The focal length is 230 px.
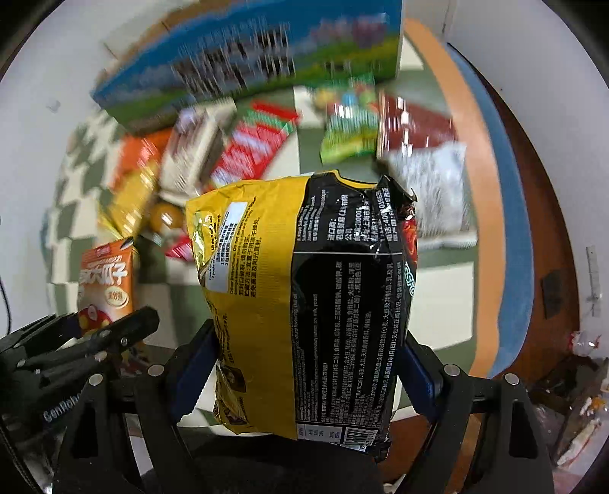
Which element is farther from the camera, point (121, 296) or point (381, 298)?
point (121, 296)

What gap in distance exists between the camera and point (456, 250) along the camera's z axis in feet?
0.504

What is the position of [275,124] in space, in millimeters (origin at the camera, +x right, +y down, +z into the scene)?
(-26, -113, 182)

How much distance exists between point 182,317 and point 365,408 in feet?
0.574

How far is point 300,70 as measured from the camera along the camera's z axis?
0.566 ft

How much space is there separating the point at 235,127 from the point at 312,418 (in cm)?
22.4

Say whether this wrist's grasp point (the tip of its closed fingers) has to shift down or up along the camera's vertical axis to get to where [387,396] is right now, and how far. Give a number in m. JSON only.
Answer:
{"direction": "down", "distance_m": 0.021}

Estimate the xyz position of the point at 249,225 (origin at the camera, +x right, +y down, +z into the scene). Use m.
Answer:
(-0.021, -0.010, 0.086)

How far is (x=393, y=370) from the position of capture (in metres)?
0.077

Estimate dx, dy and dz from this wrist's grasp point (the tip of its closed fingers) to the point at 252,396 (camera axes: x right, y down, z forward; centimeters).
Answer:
(-2.5, 2.8, -3.9)

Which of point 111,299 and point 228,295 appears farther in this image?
point 111,299

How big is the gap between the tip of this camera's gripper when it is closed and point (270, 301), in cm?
5.4

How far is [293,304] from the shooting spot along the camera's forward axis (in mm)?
79

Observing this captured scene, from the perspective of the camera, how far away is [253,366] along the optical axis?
0.087m

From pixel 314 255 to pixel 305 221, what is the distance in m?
0.013

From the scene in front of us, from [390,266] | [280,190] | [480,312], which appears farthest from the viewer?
[480,312]

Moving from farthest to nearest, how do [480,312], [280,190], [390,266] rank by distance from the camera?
[480,312] > [280,190] > [390,266]

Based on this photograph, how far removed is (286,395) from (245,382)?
1.8 cm

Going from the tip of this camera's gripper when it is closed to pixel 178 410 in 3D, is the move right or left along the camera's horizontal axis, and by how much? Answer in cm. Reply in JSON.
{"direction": "left", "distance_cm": 4.1}

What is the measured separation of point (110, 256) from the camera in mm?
166

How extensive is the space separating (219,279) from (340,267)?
45 mm

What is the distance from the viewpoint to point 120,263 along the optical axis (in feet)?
0.541

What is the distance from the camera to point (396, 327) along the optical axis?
0.074 meters

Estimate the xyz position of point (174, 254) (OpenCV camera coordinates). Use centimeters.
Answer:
(-12.1, 0.1, 19.2)

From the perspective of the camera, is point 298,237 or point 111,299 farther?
point 111,299

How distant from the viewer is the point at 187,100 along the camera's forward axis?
18.5 centimetres

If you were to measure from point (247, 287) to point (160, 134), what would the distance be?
232 millimetres
